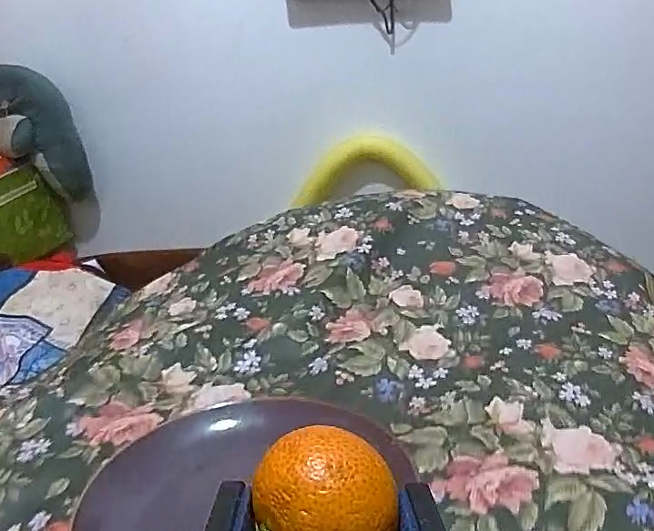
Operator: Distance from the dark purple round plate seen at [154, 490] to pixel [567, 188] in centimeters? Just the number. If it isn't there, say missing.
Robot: 137.0
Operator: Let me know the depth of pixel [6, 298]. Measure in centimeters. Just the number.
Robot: 98.9
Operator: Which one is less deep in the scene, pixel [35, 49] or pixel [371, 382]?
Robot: pixel [371, 382]
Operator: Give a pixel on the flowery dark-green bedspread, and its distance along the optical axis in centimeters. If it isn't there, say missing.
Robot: [518, 326], 47.7 cm
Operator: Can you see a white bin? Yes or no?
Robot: no
